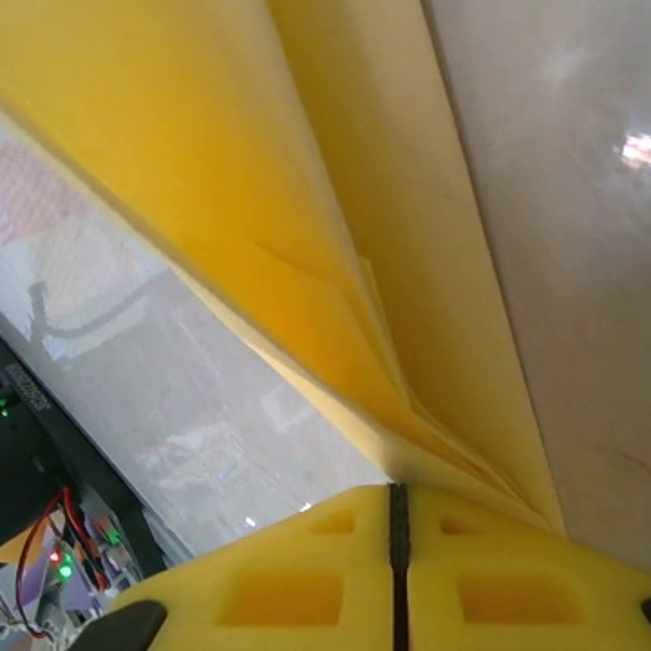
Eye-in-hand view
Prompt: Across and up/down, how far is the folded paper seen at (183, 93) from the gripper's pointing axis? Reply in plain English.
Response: In gripper coordinates, pointing the fingers straight at the folded paper seen at (183, 93) calls for a shift of 24 millimetres left and 54 millimetres up.

